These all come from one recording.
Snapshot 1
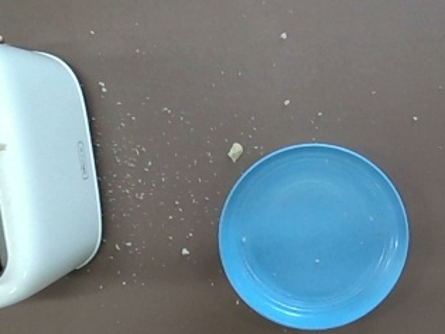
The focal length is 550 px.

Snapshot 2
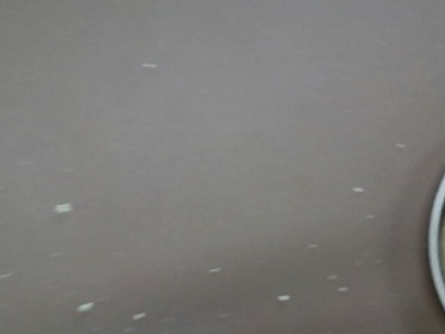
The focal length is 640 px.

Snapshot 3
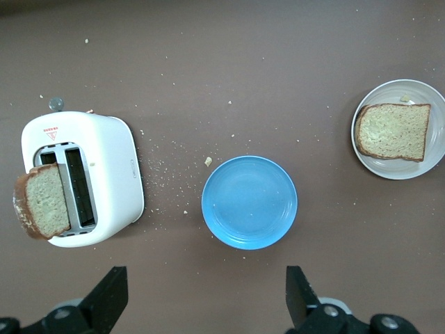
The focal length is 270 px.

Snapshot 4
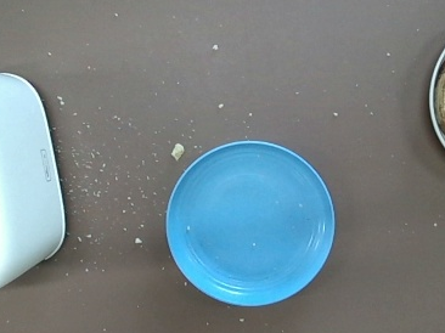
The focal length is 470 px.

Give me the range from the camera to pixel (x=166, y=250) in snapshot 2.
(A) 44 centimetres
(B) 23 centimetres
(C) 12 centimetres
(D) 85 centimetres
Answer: (A)
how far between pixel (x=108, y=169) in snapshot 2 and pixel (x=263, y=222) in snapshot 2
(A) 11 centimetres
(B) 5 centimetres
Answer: (A)
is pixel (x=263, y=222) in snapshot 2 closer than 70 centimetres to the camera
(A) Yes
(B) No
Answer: (A)
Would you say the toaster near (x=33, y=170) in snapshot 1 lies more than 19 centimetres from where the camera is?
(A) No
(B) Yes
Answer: (B)
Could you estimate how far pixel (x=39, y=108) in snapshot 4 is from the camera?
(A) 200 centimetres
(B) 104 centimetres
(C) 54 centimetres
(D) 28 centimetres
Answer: (C)
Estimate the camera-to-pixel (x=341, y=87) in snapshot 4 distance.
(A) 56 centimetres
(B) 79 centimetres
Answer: (A)
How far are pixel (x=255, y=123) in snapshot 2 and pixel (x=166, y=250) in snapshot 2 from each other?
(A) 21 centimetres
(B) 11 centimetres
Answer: (B)
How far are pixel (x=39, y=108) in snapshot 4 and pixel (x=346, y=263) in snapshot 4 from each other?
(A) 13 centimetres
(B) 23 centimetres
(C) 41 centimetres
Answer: (C)
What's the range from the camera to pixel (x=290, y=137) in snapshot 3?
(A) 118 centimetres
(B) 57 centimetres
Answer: (B)
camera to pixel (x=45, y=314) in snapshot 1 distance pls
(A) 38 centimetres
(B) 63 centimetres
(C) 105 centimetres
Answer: (B)
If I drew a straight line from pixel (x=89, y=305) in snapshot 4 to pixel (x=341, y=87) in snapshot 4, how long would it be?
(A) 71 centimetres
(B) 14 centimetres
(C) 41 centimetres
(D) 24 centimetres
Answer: (C)
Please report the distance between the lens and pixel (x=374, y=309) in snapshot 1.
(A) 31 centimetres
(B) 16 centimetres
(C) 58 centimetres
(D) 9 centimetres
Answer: (C)
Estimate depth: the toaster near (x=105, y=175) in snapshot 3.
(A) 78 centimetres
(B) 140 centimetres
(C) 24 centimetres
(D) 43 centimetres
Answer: (D)
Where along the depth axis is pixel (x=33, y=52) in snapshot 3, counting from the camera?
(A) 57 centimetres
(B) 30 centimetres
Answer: (A)
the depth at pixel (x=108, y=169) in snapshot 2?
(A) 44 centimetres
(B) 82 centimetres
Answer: (A)
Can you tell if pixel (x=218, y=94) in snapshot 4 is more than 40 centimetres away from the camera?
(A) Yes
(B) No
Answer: (A)
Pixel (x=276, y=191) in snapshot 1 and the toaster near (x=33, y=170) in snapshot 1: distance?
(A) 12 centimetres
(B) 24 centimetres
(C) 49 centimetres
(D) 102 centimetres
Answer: (B)
